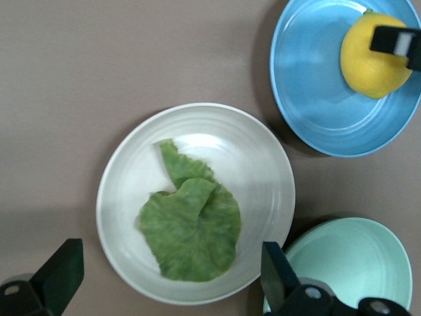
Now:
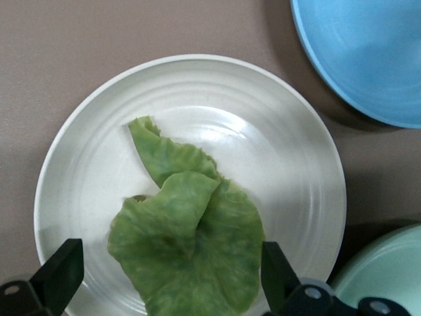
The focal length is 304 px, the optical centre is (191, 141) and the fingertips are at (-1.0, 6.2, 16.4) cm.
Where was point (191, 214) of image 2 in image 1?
[197, 205]
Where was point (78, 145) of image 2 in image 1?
[125, 156]
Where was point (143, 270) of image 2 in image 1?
[161, 241]
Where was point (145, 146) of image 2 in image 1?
[169, 159]
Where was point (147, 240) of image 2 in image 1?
[165, 221]
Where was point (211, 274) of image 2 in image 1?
[204, 246]
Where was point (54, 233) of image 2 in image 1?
[106, 213]
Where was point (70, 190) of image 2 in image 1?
[116, 185]
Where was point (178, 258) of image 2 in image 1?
[185, 234]
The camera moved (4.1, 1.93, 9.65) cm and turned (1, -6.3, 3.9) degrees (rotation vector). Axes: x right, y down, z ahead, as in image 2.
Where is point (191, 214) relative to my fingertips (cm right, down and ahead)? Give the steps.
Same point in image 1: (197, 205)
Lens distortion: small
Without the rotation = (197, 205) rotated by (-1, 6.3, -3.9) degrees = (235, 209)
Disparity in x = 235 - 191 = 44 px
Pixels from centre = 235 - 191 = 44 px
Depth = (focal length · move right - pixels from centre · move ahead) / disparity = (304 · 4.1 - 44 · 9.65) / 44 = (1246.4 - 424.6) / 44 = 821.8 / 44 = 18.7 cm
Right of the camera = (x - centre x) · depth / focal length = (191 - 191) · 18.7 / 304 = 0.0 cm
Down from the camera = (y - centre y) · depth / focal length = (214 - 141) · 18.7 / 304 = 4.5 cm
From the fingertips = (right, down, depth) - fingertips = (0.0, 4.5, 18.7) - (-1.0, 6.2, 16.4) = (1.0, -1.7, 2.3) cm
Between the fingers? no
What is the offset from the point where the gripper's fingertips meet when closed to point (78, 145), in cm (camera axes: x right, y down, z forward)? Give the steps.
Same point in image 1: (125, 156)
Lens distortion: small
Without the rotation = (125, 156) rotated by (-1, 6.3, -3.9) degrees = (161, 164)
Disparity in x = 161 - 78 = 83 px
Pixels from centre = 161 - 191 = -30 px
Depth = (focal length · move right - pixels from centre · move ahead) / disparity = (304 · 4.1 - (-30) · 9.65) / 83 = (1246.4 - (-289.5)) / 83 = 1535.9 / 83 = 18.5 cm
Right of the camera = (x - centre x) · depth / focal length = (78 - 191) · 18.5 / 304 = -6.9 cm
Down from the camera = (y - centre y) · depth / focal length = (145 - 141) · 18.5 / 304 = 0.2 cm
From the fingertips = (right, down, depth) - fingertips = (-6.9, 0.2, 18.5) - (-1.0, 6.2, 16.4) = (-5.9, -6.0, 2.1) cm
Between the fingers? no
